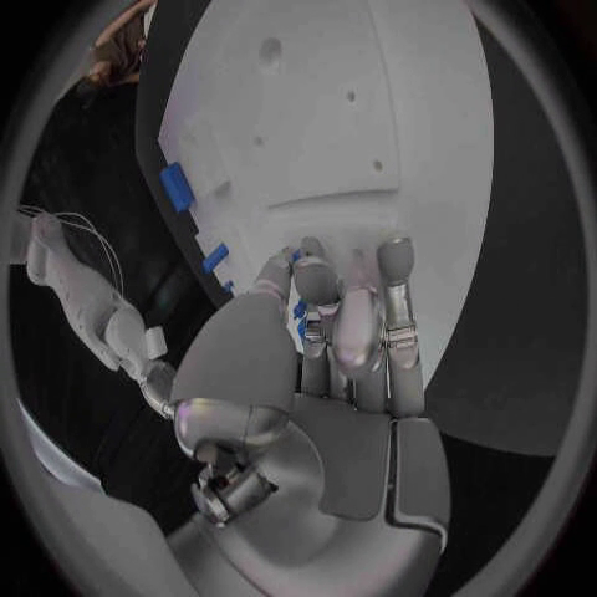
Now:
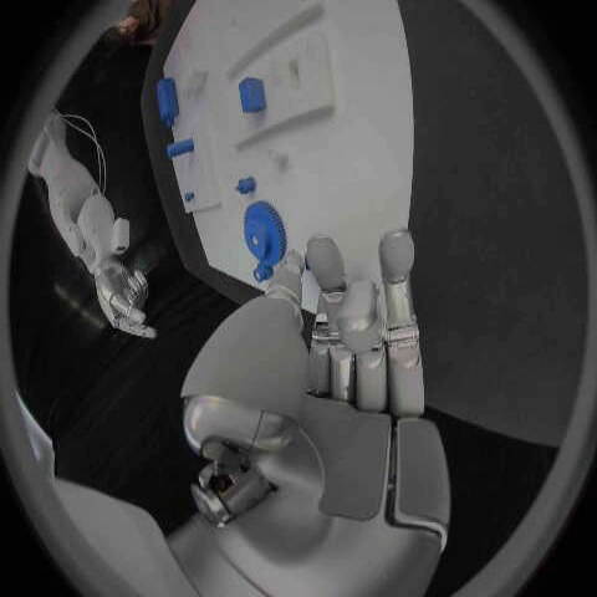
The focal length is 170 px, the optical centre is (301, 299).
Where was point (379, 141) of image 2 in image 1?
[439, 314]
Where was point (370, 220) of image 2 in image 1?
[419, 353]
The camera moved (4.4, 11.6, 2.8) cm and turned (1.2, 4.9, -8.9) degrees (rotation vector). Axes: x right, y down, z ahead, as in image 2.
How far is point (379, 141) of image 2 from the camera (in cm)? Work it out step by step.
Same point in image 1: (439, 314)
Lens distortion: too large to triangulate
Estimated depth ≈ 9.1 cm
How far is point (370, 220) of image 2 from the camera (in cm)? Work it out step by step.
Same point in image 1: (419, 353)
Lens distortion: too large to triangulate
Estimated depth ≈ 12.7 cm
